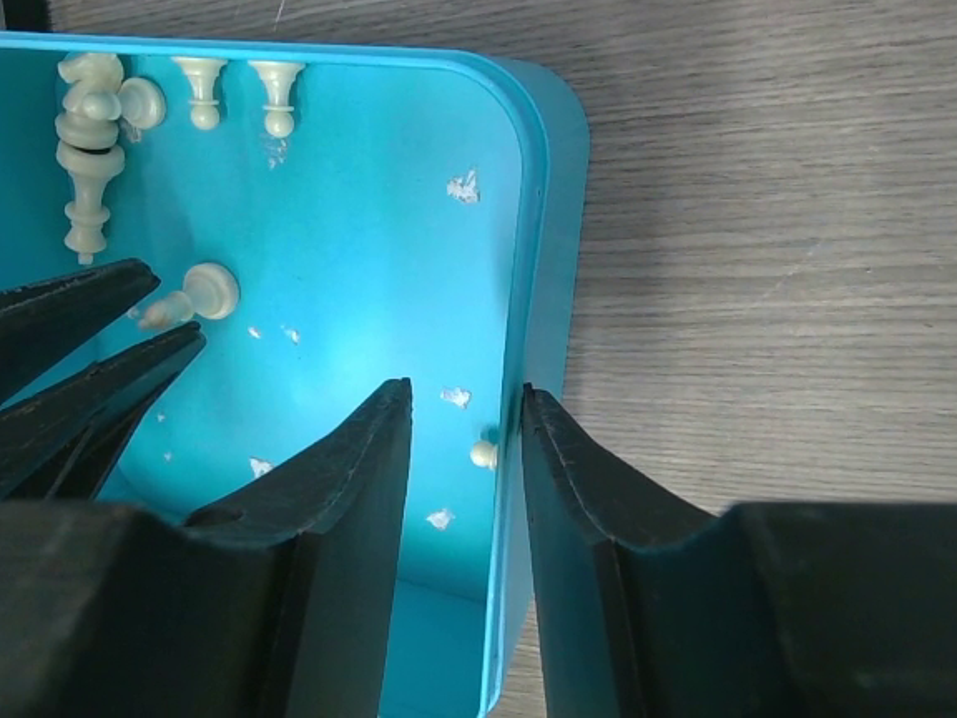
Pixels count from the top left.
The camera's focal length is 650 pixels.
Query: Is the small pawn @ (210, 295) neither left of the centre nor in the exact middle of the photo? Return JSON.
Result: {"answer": "no"}
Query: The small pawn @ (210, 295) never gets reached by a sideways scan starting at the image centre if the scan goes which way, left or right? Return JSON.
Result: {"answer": "right"}
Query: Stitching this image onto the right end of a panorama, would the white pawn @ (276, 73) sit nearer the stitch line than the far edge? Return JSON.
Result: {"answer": "yes"}
